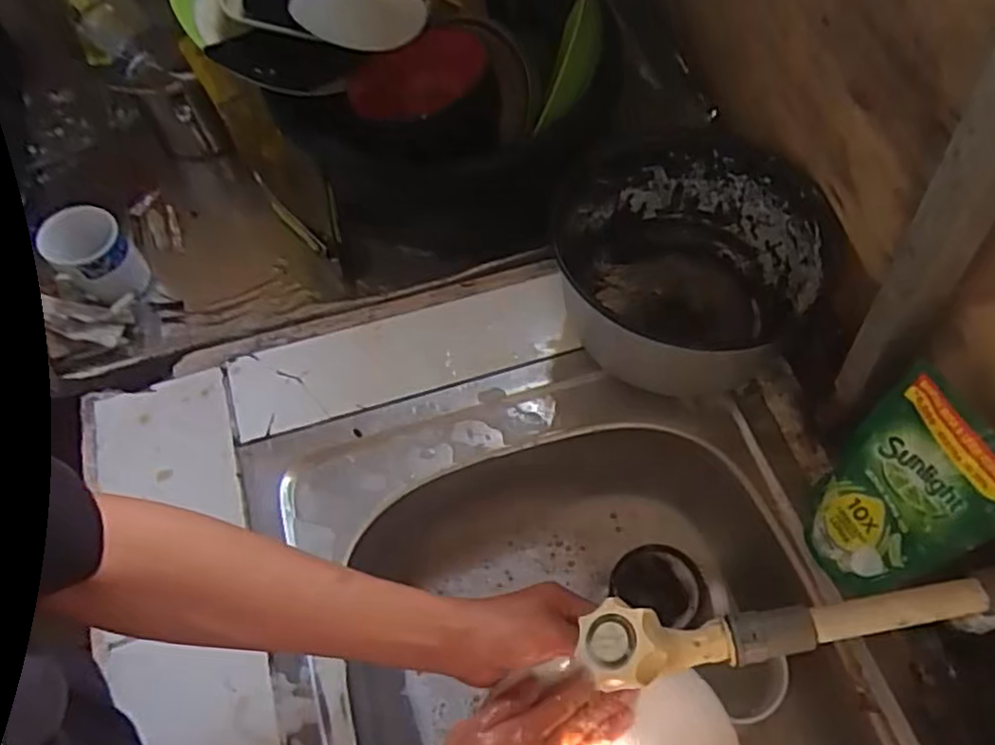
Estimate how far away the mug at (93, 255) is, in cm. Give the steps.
Edge pixels: (71, 206), (136, 296)
Actual size ≈ 13.2 cm
Apparent size = √((136 − 71)² + (296 − 206)²) = 111 px
Focal length ≈ 730 px
Distance from the camera = focal length × actual size ÷ apparent size = 730 × 13.2 ÷ 111 = 86.8 cm
